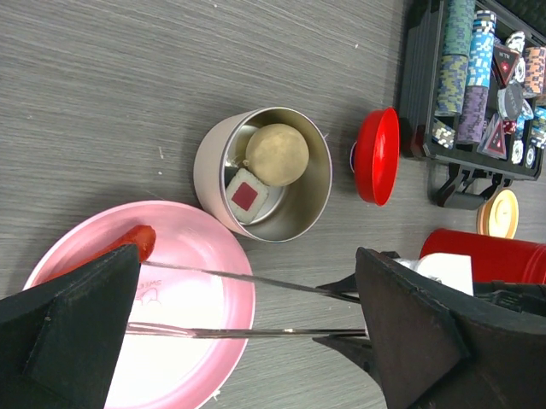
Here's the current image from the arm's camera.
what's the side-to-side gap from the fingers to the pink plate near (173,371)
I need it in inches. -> It's 2.8 in left.
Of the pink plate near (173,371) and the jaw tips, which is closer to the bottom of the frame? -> The pink plate near (173,371) is nearer the bottom of the frame than the jaw tips.
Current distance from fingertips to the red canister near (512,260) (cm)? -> 44.1 cm away.
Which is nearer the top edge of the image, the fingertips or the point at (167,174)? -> The point at (167,174) is nearer the top of the image than the fingertips.
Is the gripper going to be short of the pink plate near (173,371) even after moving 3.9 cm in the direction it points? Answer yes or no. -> No
